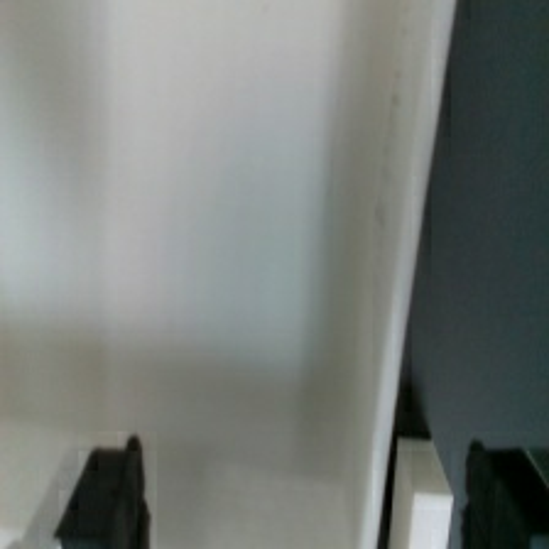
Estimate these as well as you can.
The scene depth at the point at 484,136 is 20.1 centimeters.
Looking through the camera, the point at 498,324 is about 21.8 centimeters away.
Seen from the camera, the point at 528,412 lies at a depth of 22.7 centimeters.
In camera coordinates, the point at 3,150 has a depth of 20.2 centimeters.
The range from the camera to the point at 439,25 is 19.0 centimeters.
In camera coordinates, the point at 535,439 has a depth of 23.0 centimeters.
The estimated depth of the point at 466,77 from the camera is 19.6 centimeters.
